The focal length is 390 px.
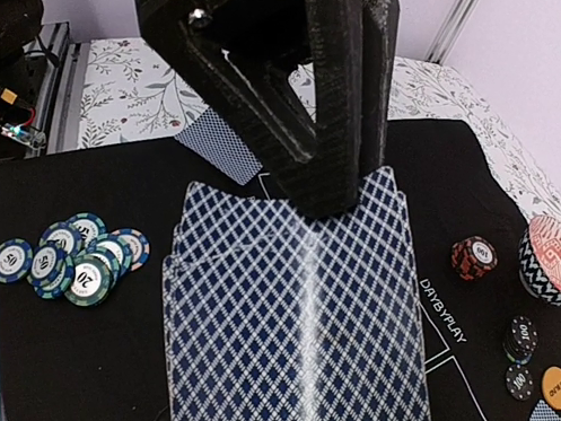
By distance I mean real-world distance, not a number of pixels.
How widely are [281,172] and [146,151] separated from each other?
0.287 meters

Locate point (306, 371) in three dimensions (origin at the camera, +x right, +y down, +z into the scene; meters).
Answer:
(0.005, 0.033, 0.073)

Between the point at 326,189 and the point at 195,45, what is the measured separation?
5.3cm

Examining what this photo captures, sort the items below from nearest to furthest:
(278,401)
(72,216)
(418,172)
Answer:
1. (278,401)
2. (72,216)
3. (418,172)

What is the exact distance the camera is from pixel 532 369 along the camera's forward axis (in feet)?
1.010

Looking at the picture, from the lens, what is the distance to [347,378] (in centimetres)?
7.2

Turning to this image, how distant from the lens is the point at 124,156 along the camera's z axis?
0.340 metres

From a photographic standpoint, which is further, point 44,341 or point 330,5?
point 44,341

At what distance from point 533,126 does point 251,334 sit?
27.81 inches

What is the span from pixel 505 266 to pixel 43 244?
0.464 metres

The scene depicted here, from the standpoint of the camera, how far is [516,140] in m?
0.607

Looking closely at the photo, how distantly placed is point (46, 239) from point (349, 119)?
0.279 metres

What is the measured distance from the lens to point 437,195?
42.8cm

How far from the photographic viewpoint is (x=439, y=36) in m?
0.731

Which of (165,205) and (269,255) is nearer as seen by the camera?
(269,255)

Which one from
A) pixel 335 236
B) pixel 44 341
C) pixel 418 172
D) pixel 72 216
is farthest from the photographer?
pixel 418 172

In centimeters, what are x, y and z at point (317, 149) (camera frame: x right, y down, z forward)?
(0.9, -1.5, 9.3)

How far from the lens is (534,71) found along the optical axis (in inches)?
21.91

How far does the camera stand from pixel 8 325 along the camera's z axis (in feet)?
0.739

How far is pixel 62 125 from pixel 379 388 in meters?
0.418

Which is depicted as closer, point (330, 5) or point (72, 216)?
point (330, 5)

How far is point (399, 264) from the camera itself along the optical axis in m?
0.085

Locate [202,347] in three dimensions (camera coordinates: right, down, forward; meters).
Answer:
(-0.016, 0.028, 0.074)
